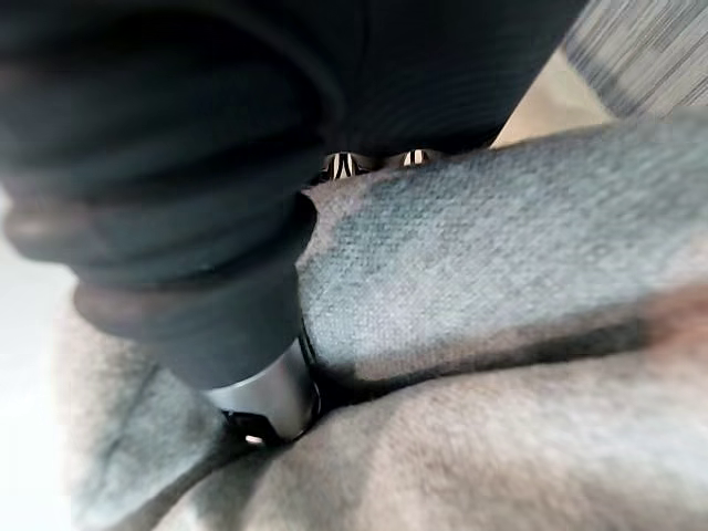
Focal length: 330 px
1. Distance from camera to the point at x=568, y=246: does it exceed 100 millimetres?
no
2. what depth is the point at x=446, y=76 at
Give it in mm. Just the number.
56
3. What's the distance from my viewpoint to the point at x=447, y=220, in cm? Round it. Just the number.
6
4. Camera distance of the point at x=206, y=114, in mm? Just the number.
37
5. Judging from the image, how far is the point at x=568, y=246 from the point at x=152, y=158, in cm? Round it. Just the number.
7
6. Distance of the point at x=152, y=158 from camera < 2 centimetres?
no
